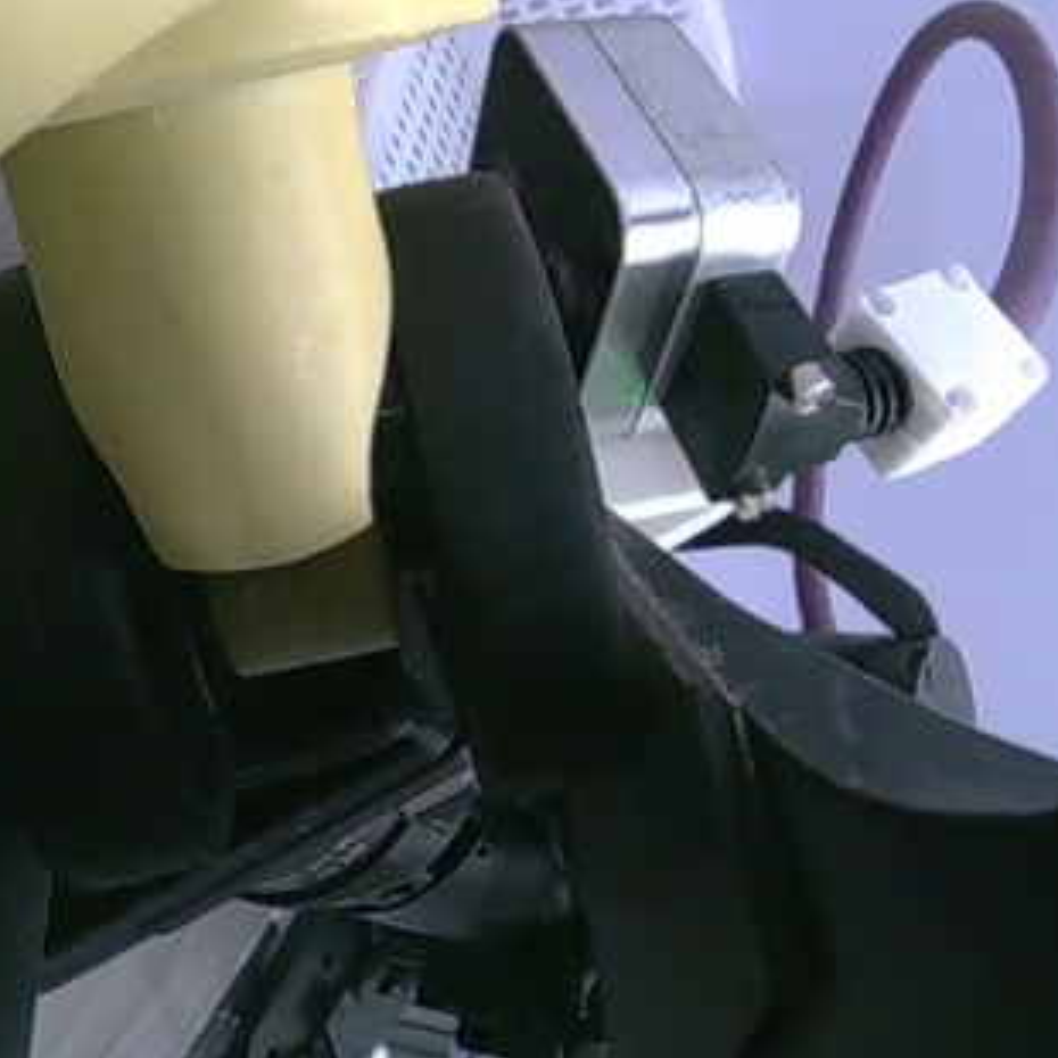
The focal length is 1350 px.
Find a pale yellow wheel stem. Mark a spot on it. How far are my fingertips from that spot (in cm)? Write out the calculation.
Where the fingertips would meet: pixel (317, 523), depth ~ 14.9 cm
Pale yellow wheel stem: pixel (223, 322), depth ~ 9.9 cm
Ahead = object depth - fingertip depth = 9.9 - 14.9 = -5.0 cm
Right of the fingertips ~ -0.6 cm
Down from the fingertips ~ -2.1 cm
Straight-line distance = sqrt(ahead**2 + right**2 + down**2) = sqrt((-5.0)**2 + (-0.6)**2 + (-2.1)**2) = 5.5 cm
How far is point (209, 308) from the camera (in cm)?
9.8
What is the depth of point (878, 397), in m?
0.150
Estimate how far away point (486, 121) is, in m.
0.174
